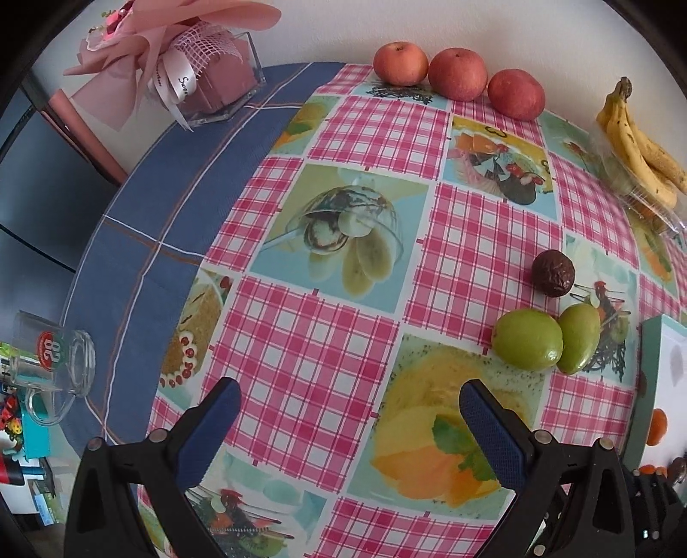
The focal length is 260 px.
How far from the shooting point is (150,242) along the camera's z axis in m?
0.226

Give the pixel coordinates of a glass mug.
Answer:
(56, 369)

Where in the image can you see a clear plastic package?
[649,202]

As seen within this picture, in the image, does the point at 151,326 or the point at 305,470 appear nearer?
the point at 305,470

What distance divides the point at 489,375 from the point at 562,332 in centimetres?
6.0

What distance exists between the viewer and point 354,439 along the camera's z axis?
15.3 centimetres

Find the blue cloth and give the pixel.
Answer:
(172, 185)

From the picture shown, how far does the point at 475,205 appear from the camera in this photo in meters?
0.189

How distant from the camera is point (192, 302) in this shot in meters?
0.195

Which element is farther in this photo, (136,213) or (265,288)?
(136,213)

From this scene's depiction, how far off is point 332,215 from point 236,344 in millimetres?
124

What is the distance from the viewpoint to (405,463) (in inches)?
5.68

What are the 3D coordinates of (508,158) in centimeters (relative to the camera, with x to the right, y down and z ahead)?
(16.0, -14.4, 19.9)

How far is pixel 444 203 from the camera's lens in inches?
7.62

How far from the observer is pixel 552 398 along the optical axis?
14.1 centimetres

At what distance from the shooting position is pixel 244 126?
26.3 centimetres

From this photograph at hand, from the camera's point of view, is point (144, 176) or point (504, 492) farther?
point (144, 176)

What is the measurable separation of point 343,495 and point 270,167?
28.6cm

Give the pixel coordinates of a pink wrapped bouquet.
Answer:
(172, 52)

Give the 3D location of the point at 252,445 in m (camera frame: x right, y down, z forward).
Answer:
(-0.067, 0.101, 0.157)

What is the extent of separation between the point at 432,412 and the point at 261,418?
11.4cm
